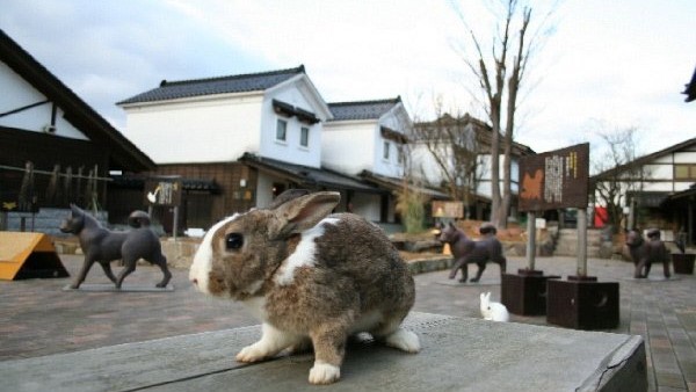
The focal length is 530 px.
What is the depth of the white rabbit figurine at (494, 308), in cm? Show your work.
Endpoints: (490, 292), (490, 320)
Physical size ≈ 24.1 cm
Size in the image = 320 - 292 = 28 px
Distance = focal length · physical size / size in the image = 530 · 24.1 / 28 = 456.2 cm
